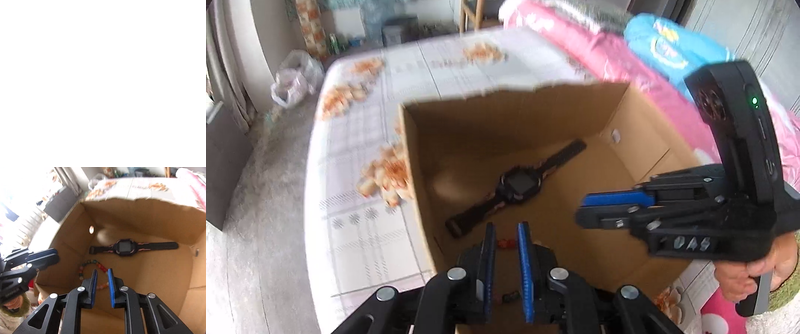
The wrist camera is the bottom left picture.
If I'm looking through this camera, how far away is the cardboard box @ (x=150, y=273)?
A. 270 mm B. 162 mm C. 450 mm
B.
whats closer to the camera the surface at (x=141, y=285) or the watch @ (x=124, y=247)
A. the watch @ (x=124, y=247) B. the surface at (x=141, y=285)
B.
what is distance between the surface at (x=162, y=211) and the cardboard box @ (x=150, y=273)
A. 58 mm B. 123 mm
B.
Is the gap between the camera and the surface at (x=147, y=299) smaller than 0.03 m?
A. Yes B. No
B.
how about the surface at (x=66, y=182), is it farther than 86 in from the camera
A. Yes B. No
B.
